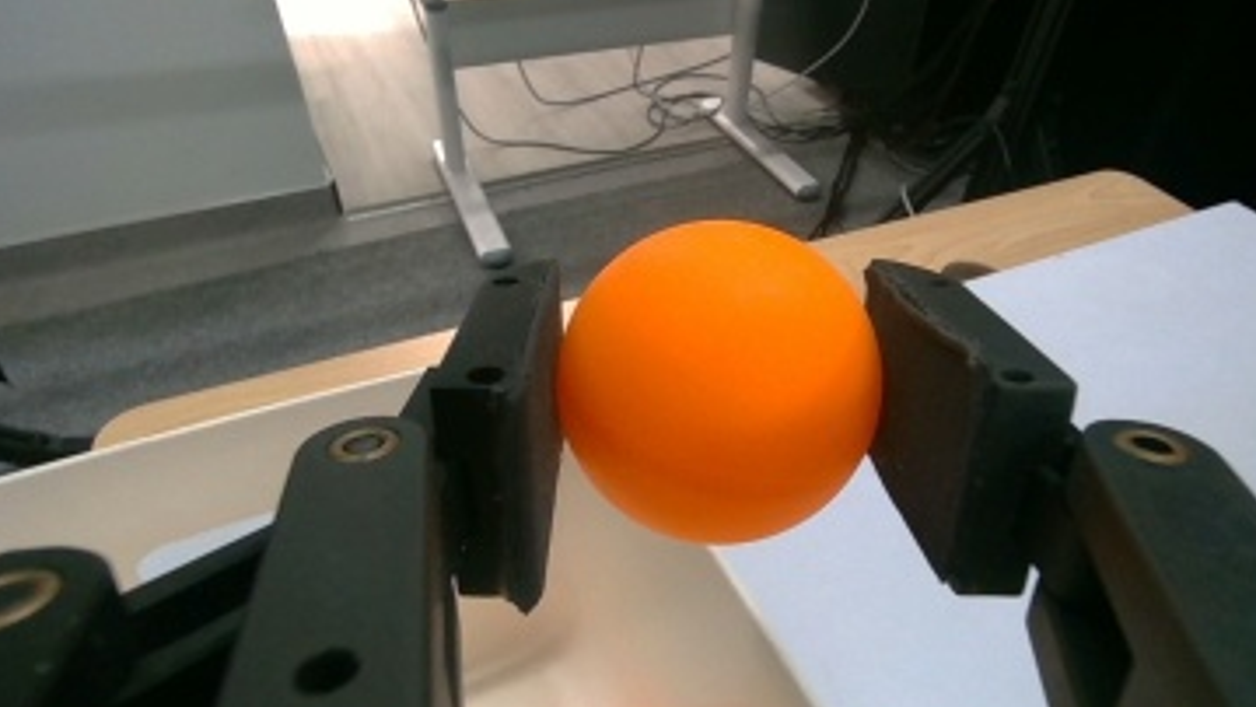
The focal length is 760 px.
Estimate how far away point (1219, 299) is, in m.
0.506
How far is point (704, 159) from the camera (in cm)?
201.6
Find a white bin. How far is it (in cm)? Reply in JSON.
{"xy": [134, 484], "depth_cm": 18.6}
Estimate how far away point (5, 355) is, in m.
1.334
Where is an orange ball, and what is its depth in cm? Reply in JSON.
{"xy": [718, 379], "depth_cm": 9.7}
